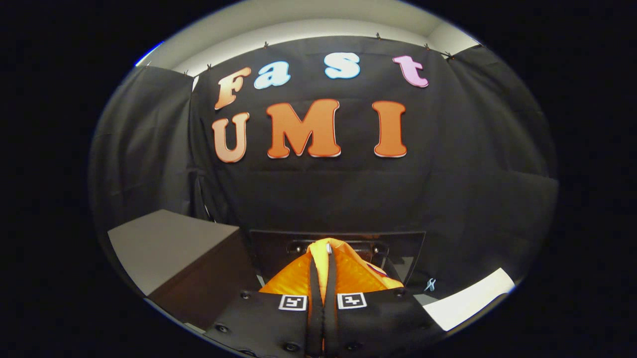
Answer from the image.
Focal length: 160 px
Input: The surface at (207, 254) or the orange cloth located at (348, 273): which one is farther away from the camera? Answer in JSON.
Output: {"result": "surface at (207, 254)"}
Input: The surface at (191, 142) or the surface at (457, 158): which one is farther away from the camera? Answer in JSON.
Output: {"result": "surface at (191, 142)"}
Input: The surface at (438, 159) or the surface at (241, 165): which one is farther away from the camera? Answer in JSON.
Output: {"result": "surface at (241, 165)"}
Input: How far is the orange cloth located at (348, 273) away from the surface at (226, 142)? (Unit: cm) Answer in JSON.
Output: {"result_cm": 102.4}
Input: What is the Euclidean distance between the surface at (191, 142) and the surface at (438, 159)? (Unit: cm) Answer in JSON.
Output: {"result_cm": 159.5}
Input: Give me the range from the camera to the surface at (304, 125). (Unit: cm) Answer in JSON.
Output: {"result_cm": 75.8}
